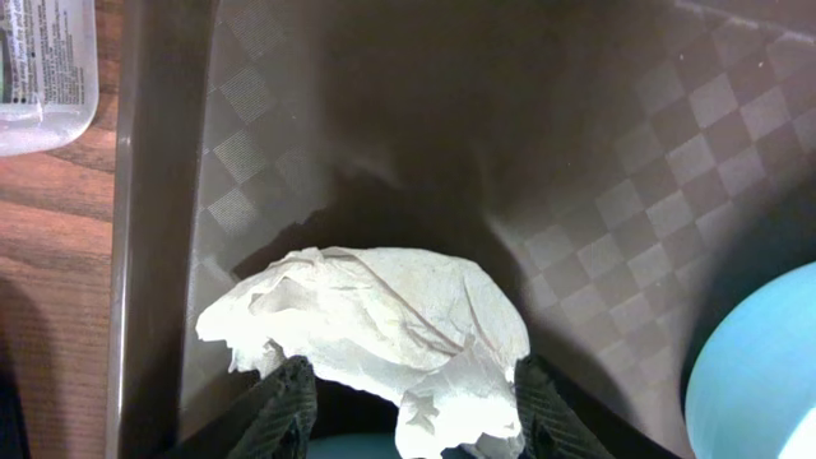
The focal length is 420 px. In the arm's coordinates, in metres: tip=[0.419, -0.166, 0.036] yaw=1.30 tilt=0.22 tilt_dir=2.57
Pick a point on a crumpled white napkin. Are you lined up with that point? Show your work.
Crumpled white napkin: pixel (381, 318)
Where the gripper would land: (406, 372)
Error right in the image ≈ -0.006 m
Error up in the image ≈ 0.010 m
Image right, in the arm's axes = (cos(yaw), sin(yaw)) = (cos(1.30), sin(1.30)) = (0.267, 0.964)
Image up, in the arm's axes = (-sin(yaw), cos(yaw)) = (-0.964, 0.267)
Move = error right × image right + error up × image up = -0.006 × (0.267, 0.964) + 0.010 × (-0.964, 0.267) = (-0.011, -0.003) m
Target = tip + move = (0.419, -0.166) + (-0.011, -0.003) = (0.408, -0.169) m
Length of the move = √((-0.011)² + (-0.003)²) = 0.011 m
Lined up (within 0.02 m)? 0.011 < 0.02, so yes
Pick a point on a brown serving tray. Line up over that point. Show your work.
Brown serving tray: pixel (599, 140)
Where the gripper would land: (406, 372)
Error right in the image ≈ 0.059 m
Error up in the image ≈ 0.053 m
Image right, in the arm's axes = (cos(yaw), sin(yaw)) = (cos(1.30), sin(1.30)) = (0.267, 0.964)
Image up, in the arm's axes = (-sin(yaw), cos(yaw)) = (-0.964, 0.267)
Move = error right × image right + error up × image up = 0.059 × (0.267, 0.964) + 0.053 × (-0.964, 0.267) = (-0.035, 0.071) m
Target = tip + move = (0.419, -0.166) + (-0.035, 0.071) = (0.384, -0.095) m
Length of the move = √((-0.035)² + 0.071²) = 0.079 m
Lined up to begin with (within 0.02 m)? 0.079 ≥ 0.02, so no
